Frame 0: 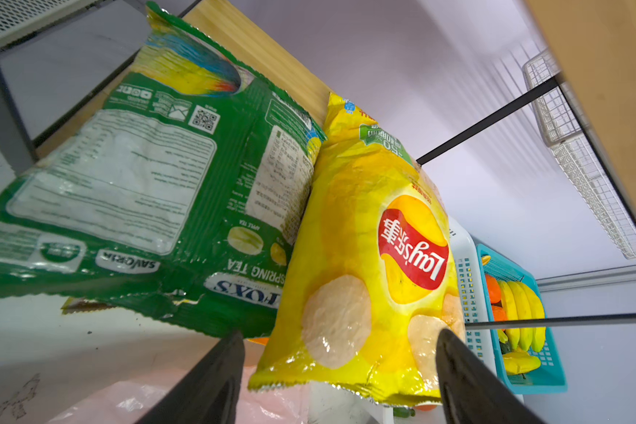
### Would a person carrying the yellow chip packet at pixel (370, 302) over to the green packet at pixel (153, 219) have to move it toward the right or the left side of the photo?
Left

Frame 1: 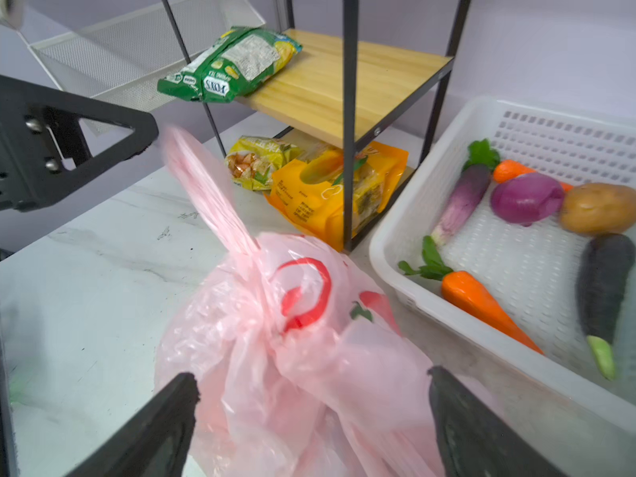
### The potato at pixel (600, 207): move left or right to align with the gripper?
Left

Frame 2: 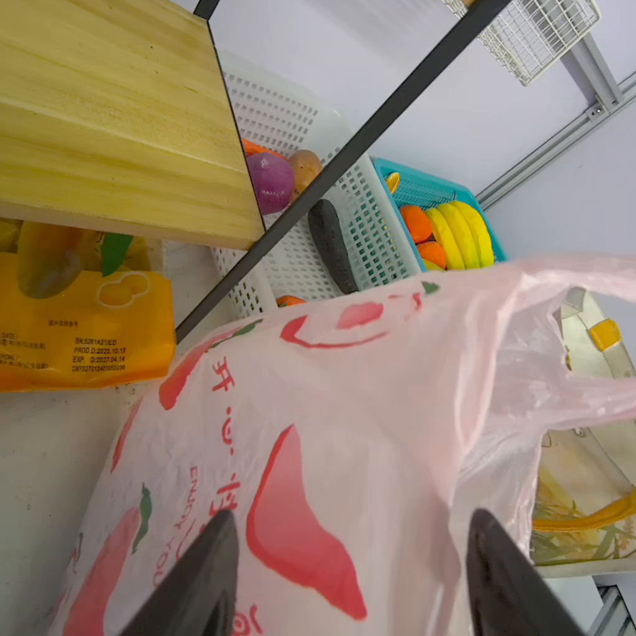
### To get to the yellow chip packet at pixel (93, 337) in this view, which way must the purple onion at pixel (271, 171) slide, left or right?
Left

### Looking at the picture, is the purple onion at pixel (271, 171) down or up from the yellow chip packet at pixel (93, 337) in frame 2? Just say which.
Up

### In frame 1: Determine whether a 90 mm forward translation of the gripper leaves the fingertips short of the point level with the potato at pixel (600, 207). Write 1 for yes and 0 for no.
1

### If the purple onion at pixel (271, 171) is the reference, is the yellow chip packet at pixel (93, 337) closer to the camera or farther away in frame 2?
Closer

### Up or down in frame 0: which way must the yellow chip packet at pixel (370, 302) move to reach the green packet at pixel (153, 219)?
Up

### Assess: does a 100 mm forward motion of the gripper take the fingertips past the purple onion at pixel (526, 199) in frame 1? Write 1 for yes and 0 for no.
0

